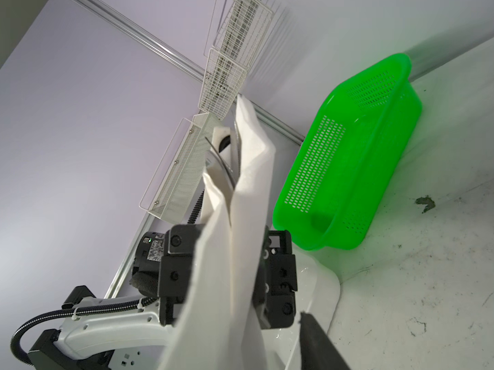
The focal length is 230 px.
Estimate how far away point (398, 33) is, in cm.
45.6
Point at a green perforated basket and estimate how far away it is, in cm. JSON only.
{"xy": [364, 123], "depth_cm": 57.5}
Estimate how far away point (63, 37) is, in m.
0.715
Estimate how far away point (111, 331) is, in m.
0.311
